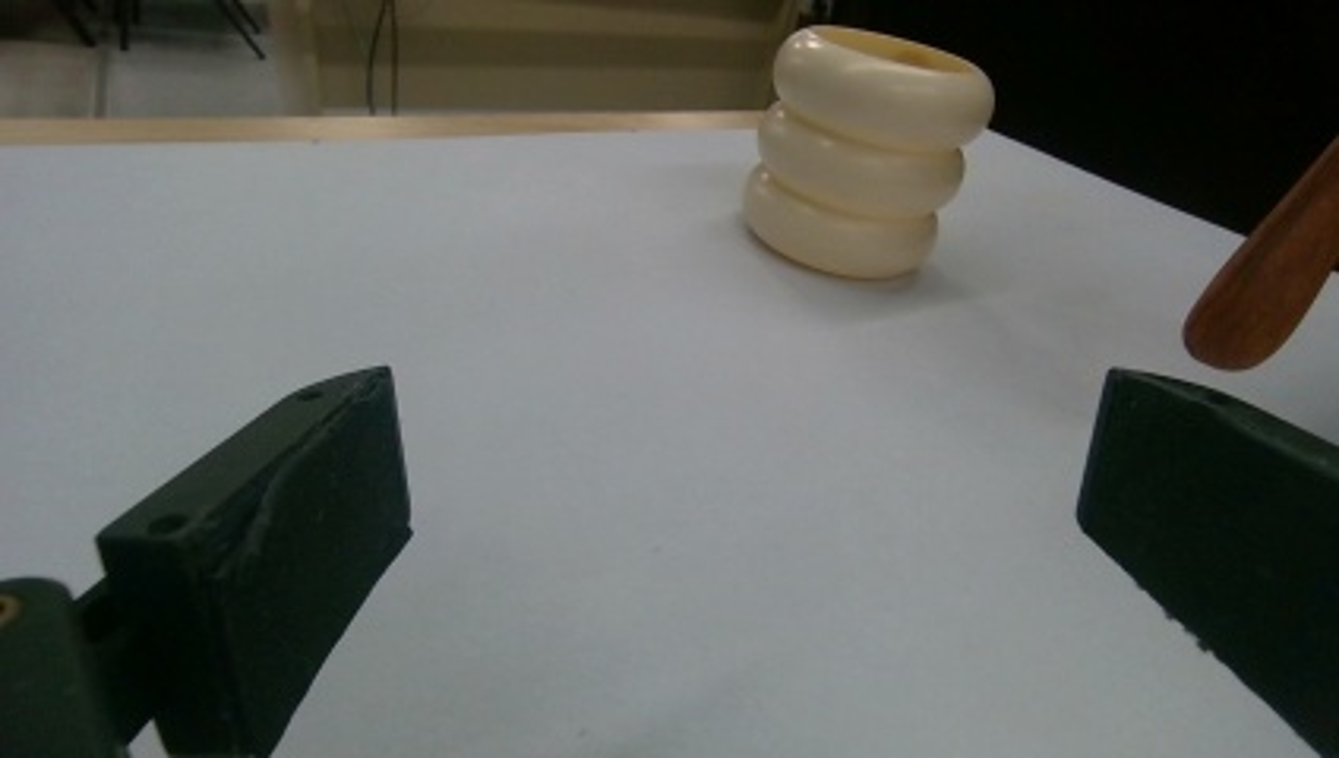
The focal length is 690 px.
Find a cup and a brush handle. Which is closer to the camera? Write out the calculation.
Cup: pixel (873, 150), depth ≈ 30.6 cm
Brush handle: pixel (1274, 270), depth ≈ 21.9 cm
Comparison: 21.9 < 30.6
Closer to the camera: brush handle
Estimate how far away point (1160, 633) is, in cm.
19.6
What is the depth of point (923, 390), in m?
0.276
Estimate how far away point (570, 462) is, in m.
0.210
